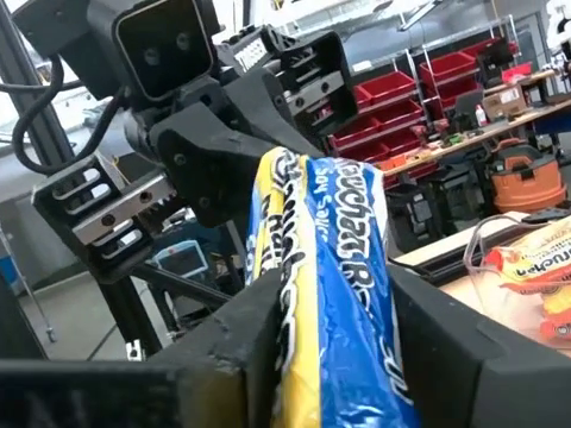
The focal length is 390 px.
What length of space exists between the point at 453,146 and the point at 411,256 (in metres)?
2.551

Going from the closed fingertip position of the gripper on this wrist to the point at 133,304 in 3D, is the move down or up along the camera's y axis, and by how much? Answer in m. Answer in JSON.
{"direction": "down", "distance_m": 0.114}

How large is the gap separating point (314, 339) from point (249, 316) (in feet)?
0.049

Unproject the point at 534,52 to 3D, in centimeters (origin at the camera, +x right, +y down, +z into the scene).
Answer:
(295.5, -190.9, 447.0)

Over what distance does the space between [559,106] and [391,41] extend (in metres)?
2.557

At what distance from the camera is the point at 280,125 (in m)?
0.175

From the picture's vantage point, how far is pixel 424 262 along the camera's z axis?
0.679m

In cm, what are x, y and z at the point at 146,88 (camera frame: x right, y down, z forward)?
(-7.3, -6.6, 20.3)

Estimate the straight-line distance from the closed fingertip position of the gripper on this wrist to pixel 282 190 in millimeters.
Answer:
29

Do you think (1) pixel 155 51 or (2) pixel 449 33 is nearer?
(1) pixel 155 51

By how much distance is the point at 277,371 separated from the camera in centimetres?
7.9

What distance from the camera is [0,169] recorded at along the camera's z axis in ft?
14.703

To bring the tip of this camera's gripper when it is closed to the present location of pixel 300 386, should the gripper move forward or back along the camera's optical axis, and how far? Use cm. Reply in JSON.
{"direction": "back", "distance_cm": 3.4}

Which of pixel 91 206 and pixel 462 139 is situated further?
pixel 462 139

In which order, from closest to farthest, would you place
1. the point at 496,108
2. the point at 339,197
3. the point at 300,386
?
1. the point at 300,386
2. the point at 339,197
3. the point at 496,108

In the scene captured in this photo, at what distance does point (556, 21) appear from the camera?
2929mm

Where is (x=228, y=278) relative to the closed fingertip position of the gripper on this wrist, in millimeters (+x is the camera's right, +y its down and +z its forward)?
(-432, 465, 2772)

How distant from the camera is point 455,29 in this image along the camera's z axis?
488.5 cm

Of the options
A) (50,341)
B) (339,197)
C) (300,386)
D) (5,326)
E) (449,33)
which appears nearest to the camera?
(300,386)

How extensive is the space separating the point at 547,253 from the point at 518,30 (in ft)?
17.762

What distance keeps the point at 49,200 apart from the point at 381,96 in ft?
15.375

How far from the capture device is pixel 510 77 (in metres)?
3.685

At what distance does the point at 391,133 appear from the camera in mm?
4374

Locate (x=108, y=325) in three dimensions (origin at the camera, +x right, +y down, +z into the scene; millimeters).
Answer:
(-1820, 1149, 3978)

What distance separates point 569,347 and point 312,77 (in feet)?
1.269

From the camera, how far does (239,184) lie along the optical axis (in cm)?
17.9
